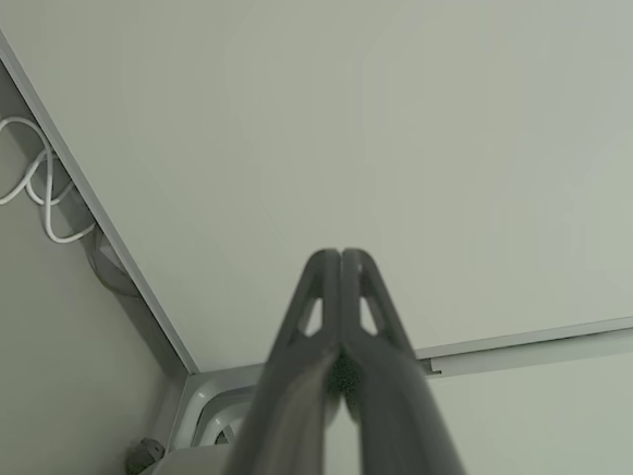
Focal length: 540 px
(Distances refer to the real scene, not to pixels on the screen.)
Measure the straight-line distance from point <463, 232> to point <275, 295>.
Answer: The distance of point <463, 232> from point <275, 295> is about 31.2 cm.
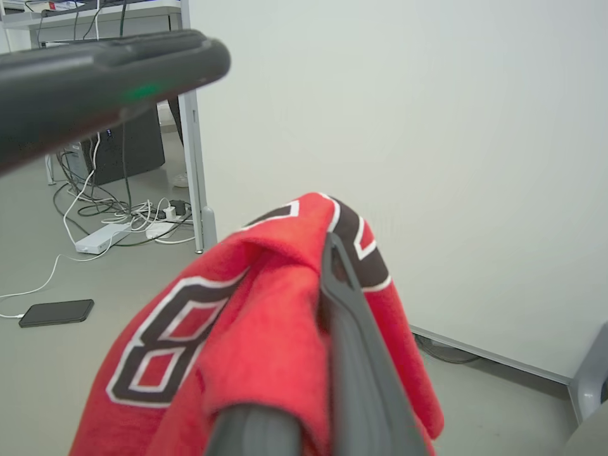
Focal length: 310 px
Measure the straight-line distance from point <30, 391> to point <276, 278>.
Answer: The distance of point <30, 391> from point <276, 278> is about 85.9 cm.
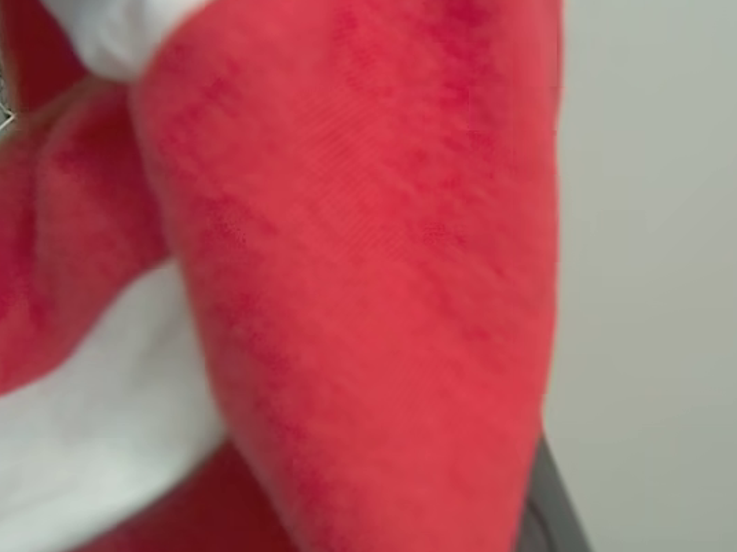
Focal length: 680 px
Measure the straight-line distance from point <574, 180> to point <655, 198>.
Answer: The distance of point <574, 180> from point <655, 198> is about 8.1 cm.
